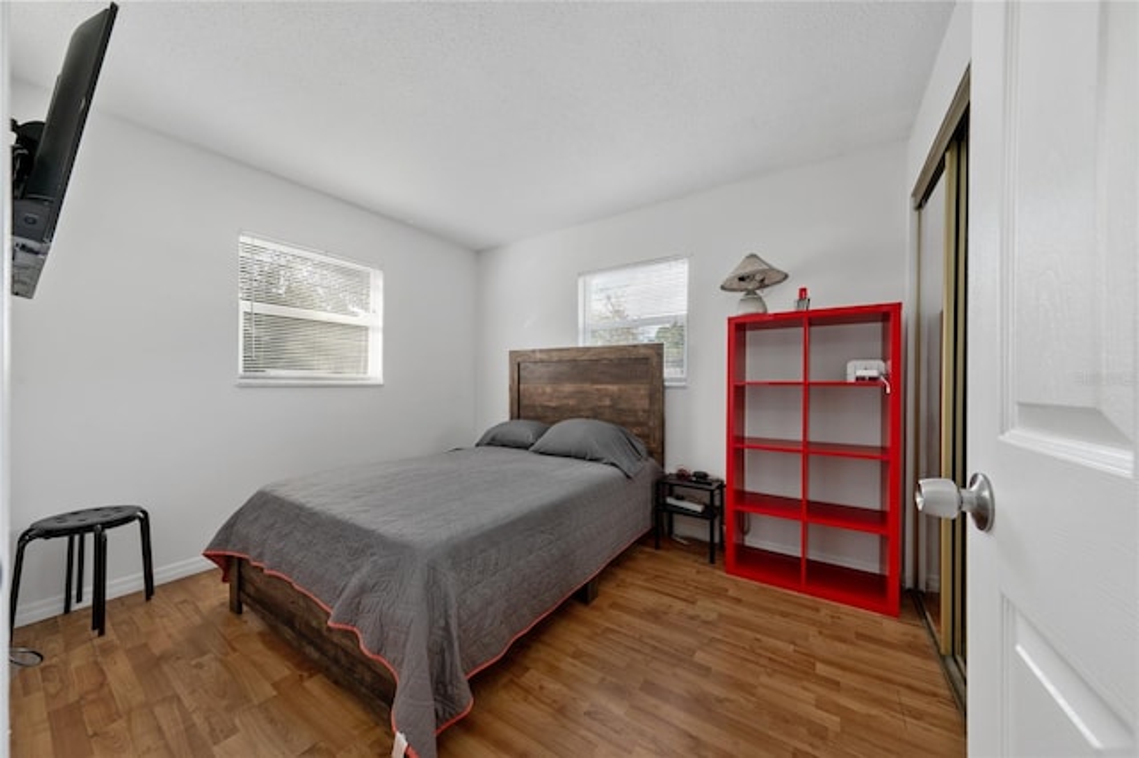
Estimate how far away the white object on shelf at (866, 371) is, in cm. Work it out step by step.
Edges: (845, 370), (887, 370)
Actual size: about 22.0 cm
Size in the image = 887 - 845 = 42 px
Focal length: about 420 px
Distance from the camera = focal length * actual size / size in the image = 420 * 22.0 / 42 = 220.0 cm
